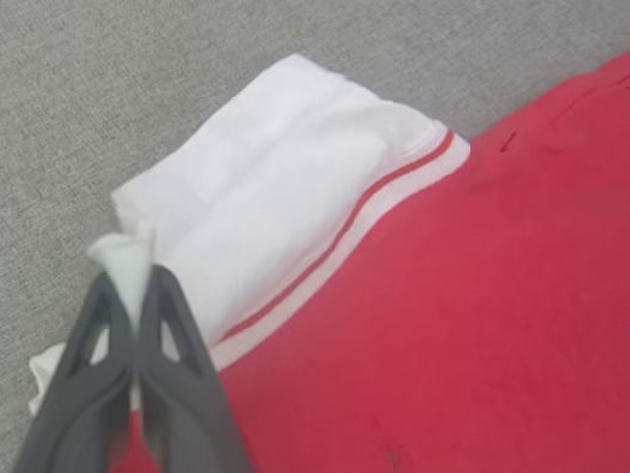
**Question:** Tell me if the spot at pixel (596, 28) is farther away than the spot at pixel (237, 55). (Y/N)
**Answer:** Y

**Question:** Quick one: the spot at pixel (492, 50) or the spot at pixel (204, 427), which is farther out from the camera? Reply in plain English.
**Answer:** Of the spot at pixel (204, 427) and the spot at pixel (492, 50), the camera is farther from the spot at pixel (492, 50).

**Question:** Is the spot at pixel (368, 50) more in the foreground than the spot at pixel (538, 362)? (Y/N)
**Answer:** N

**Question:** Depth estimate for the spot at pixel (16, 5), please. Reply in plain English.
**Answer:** The camera's distance to the spot at pixel (16, 5) comes out to 24.3 centimeters.

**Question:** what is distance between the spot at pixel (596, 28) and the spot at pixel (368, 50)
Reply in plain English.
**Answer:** The 3D distance between the spot at pixel (596, 28) and the spot at pixel (368, 50) comes to 11.0 centimeters.

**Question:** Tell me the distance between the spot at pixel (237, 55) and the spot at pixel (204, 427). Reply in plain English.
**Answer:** The direct distance between the spot at pixel (237, 55) and the spot at pixel (204, 427) works out to 20.8 centimeters.

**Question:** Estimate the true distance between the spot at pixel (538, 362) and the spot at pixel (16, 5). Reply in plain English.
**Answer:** The Euclidean distance from the spot at pixel (538, 362) to the spot at pixel (16, 5) measures 25.3 centimeters.

